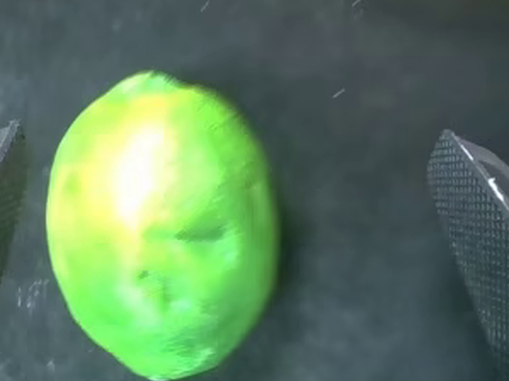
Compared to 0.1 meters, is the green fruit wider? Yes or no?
no

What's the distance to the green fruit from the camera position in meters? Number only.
0.131

